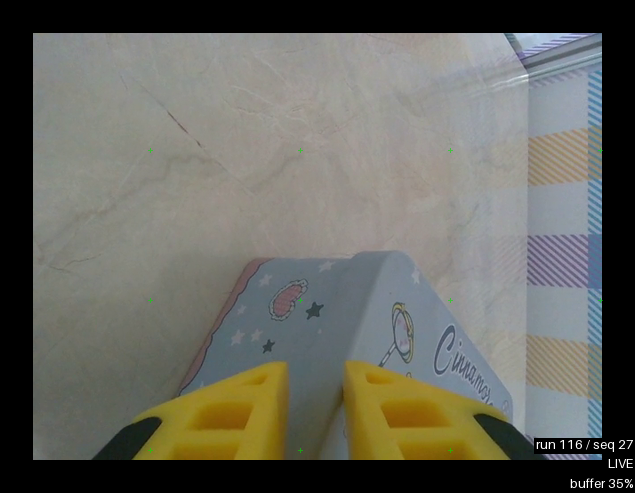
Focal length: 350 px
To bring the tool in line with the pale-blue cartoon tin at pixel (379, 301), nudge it right.
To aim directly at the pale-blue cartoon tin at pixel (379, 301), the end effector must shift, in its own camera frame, up.
